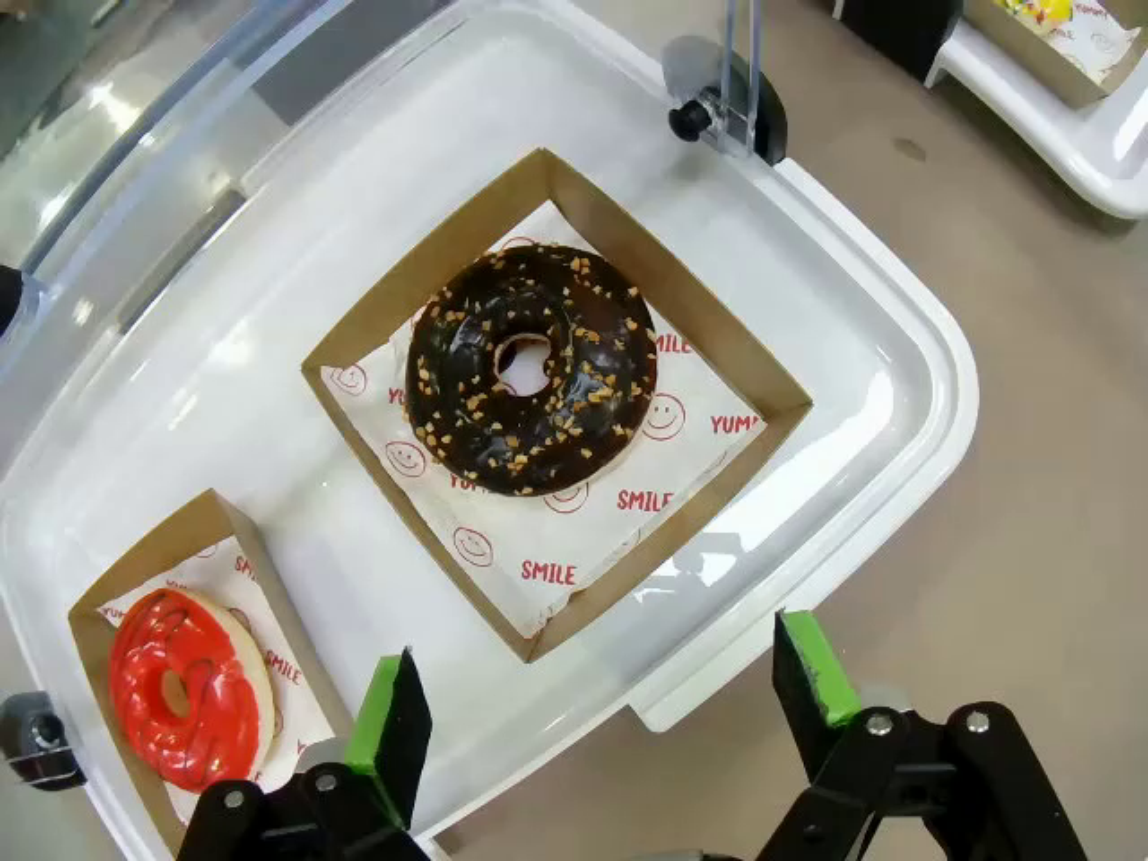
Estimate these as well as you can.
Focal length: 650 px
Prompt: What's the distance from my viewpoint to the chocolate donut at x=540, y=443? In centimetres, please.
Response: 21.2

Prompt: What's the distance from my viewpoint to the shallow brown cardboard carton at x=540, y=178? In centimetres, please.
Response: 24.5

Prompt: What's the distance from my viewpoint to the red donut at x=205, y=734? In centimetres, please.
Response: 22.4

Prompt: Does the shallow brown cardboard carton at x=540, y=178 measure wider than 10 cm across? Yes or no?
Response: yes

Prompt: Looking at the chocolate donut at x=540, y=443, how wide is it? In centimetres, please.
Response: 8.9

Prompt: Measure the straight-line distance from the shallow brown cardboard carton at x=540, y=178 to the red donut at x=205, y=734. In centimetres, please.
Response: 27.1

